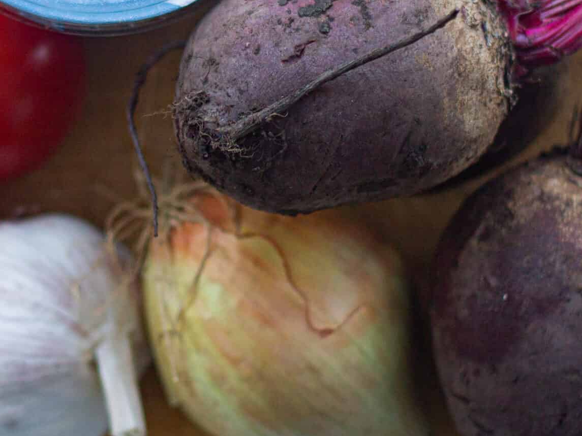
estimated depth of the beetroot near (344,77) - 0.308 m
closest between the surface at (287,398) and the surface at (351,89) - the surface at (351,89)
distance camera to the surface at (304,97) - 0.309 m
